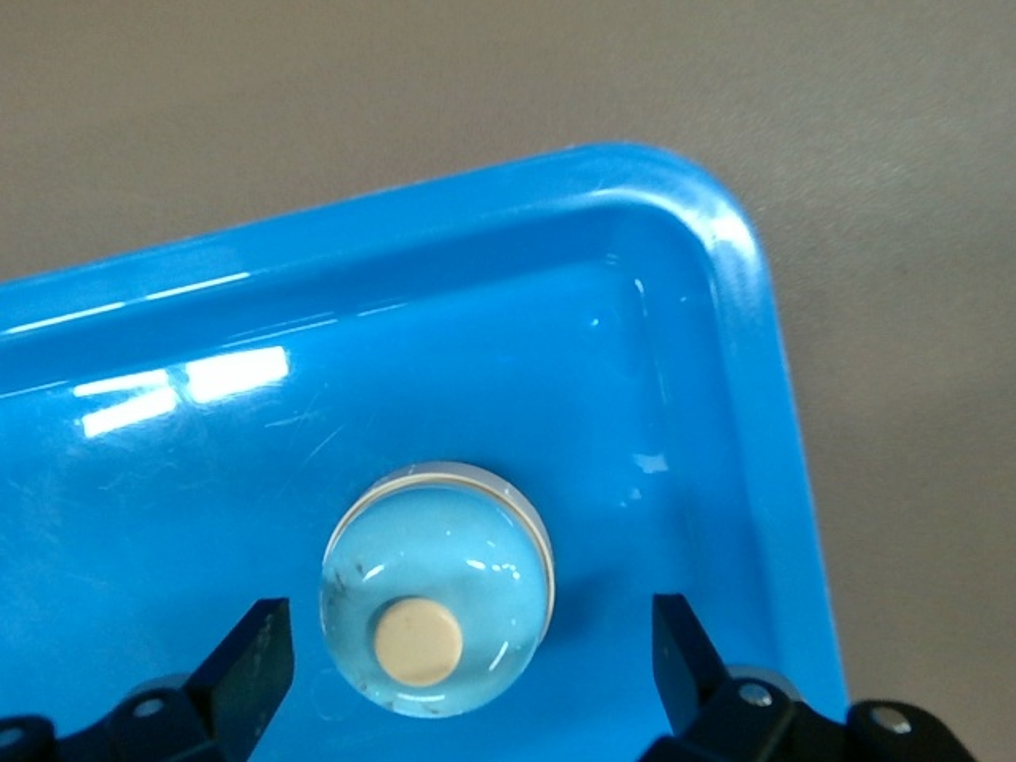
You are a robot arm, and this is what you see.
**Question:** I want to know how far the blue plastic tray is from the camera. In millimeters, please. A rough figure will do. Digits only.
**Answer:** 178

